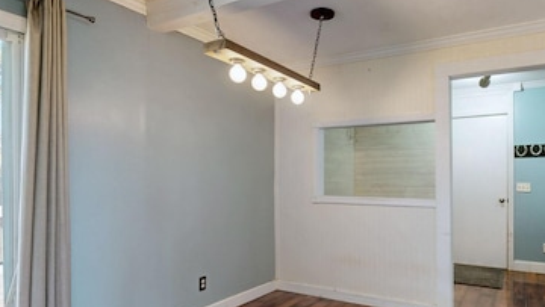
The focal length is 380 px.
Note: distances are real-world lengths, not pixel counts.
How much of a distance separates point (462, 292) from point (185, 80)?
3.47 meters

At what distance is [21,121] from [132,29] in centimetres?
102

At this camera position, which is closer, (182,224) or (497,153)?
(182,224)

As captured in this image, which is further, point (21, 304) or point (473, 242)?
point (473, 242)

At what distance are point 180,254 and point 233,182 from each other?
855mm

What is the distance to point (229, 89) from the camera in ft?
12.1

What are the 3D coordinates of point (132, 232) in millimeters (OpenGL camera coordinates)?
(-972, -570, -2827)

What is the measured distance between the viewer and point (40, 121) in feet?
7.42

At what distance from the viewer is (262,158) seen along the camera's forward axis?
408cm

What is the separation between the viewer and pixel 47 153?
7.46ft

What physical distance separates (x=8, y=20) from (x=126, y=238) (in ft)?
4.76

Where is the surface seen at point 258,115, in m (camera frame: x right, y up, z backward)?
(-0.12, 0.38, -4.04)

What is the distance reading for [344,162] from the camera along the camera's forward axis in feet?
12.9

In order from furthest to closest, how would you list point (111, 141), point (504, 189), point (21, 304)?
point (504, 189) → point (111, 141) → point (21, 304)

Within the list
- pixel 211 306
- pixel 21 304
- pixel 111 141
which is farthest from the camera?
pixel 211 306

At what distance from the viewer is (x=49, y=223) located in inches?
89.4

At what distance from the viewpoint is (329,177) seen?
158 inches

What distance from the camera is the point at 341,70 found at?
12.8ft

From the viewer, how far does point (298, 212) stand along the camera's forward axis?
409 cm

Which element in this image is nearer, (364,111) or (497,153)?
(364,111)

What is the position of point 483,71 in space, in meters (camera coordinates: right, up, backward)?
(1.80, 0.69, -3.07)

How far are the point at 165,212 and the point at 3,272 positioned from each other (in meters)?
1.04

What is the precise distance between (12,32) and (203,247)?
197 cm
